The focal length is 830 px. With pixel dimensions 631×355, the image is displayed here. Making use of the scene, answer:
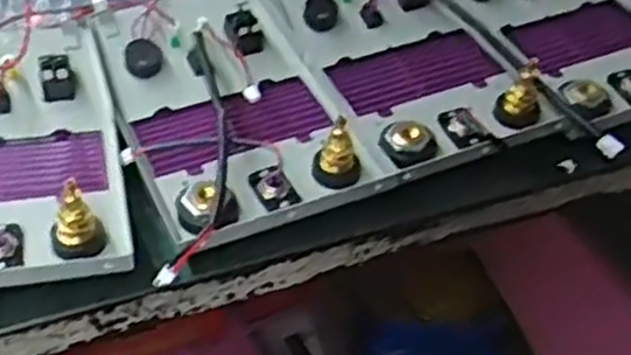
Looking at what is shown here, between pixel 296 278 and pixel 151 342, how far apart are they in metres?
0.448

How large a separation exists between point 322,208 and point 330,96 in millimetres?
106

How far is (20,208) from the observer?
19.22 inches

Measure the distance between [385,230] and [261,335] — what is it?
1.452 feet

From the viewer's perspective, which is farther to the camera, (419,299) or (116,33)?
(419,299)

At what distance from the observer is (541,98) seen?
605 millimetres

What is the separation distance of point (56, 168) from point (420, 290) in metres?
0.465

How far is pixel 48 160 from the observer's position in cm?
54.4

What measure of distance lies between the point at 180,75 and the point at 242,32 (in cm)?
5.6

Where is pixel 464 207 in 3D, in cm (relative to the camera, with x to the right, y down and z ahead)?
(10.0, 2.0, 56.8)

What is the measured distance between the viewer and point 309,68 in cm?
61.9

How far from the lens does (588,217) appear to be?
3.475ft

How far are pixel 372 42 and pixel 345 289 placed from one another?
1.093 feet

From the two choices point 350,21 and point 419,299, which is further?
point 419,299

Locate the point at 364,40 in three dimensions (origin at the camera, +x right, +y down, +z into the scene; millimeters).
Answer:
(39, -110, 674)

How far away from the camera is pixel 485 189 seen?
0.572 m

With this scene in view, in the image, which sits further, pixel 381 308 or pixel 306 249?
pixel 381 308

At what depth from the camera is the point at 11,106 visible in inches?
22.13

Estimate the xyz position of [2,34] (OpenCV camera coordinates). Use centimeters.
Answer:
(-23.6, -10.8, 61.1)

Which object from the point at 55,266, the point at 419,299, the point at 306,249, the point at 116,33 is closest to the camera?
the point at 55,266

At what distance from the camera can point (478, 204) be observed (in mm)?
574

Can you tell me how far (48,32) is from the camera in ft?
1.994

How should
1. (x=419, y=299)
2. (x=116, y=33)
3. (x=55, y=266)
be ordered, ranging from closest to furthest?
(x=55, y=266) < (x=116, y=33) < (x=419, y=299)
